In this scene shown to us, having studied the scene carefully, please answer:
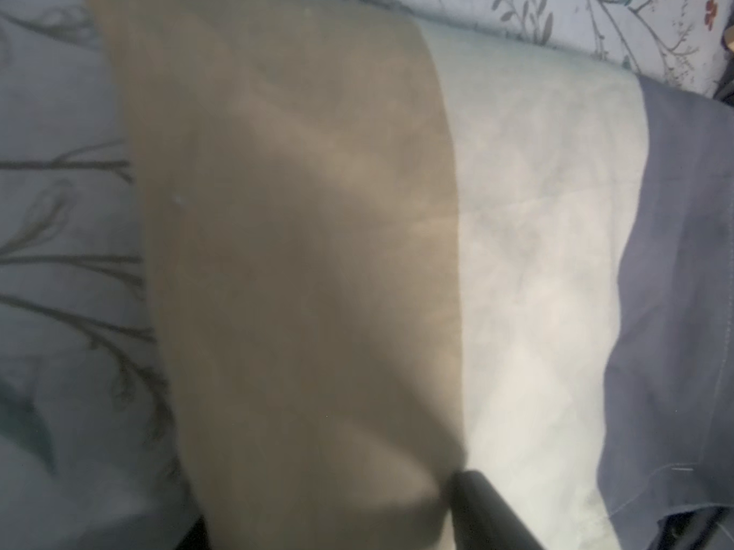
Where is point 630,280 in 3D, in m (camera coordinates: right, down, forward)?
(0.095, 0.002, 0.136)

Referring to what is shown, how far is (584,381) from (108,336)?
5.40 inches

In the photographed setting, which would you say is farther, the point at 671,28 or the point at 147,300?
the point at 671,28

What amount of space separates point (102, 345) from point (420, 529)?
0.274ft

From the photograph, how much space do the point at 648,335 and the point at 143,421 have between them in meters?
0.175

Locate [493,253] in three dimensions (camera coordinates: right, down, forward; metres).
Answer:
(0.032, -0.005, 0.093)

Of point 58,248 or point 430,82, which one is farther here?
point 430,82

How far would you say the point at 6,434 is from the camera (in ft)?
0.214

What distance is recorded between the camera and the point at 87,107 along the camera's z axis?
0.067 metres

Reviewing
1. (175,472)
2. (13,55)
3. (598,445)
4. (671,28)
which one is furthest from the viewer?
(671,28)

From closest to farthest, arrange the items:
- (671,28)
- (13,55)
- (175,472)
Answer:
(13,55)
(175,472)
(671,28)

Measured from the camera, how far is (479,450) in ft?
0.340

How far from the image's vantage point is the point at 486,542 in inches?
2.79

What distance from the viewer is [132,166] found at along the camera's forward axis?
0.234 ft

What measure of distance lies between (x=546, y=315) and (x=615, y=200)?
5.1 cm

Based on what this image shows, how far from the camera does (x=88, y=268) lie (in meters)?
0.069

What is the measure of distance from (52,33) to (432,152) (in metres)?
0.075

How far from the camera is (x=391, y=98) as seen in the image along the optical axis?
81 millimetres

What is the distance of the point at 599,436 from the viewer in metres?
0.134

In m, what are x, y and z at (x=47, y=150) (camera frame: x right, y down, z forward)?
(-0.059, -0.021, 0.064)

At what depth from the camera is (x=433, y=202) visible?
83 mm
